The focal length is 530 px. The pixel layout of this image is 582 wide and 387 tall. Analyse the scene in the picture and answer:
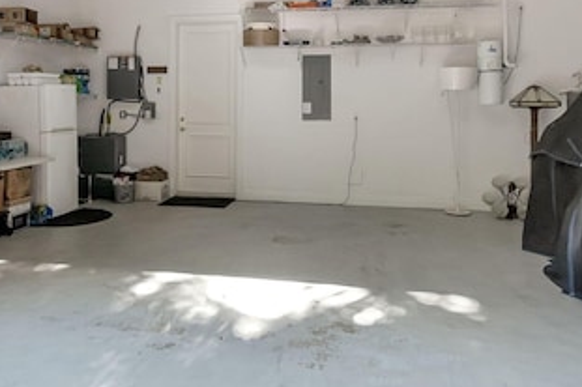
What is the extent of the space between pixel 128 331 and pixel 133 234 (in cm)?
226

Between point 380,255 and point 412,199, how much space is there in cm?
215

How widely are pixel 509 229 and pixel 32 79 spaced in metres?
5.39

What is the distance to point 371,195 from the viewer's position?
22.3 feet

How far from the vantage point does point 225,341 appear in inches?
121

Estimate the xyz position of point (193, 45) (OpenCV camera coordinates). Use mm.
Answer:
(-1309, -1988, 6855)

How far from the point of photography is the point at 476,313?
3.53 metres

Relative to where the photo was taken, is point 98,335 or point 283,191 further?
point 283,191

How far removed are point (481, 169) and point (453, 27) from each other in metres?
1.74

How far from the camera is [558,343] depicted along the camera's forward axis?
3145mm

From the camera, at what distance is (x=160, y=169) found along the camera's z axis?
23.4 ft

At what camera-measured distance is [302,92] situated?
6713mm

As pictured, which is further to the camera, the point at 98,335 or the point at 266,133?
the point at 266,133

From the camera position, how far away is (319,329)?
3.24 m

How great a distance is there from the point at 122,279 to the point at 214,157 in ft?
10.9

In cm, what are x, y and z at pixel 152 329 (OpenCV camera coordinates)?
(-81, 77, 319)

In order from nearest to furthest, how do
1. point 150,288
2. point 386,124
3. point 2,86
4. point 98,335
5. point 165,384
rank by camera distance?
1. point 165,384
2. point 98,335
3. point 150,288
4. point 2,86
5. point 386,124

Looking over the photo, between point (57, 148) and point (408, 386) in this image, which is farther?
point (57, 148)

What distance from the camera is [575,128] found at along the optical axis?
166 inches

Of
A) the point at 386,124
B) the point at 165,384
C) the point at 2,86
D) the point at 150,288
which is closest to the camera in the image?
the point at 165,384

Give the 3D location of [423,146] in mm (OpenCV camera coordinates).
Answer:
(1612, -602, 6563)

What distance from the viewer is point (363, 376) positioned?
2.73 meters

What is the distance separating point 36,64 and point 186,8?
2004 millimetres
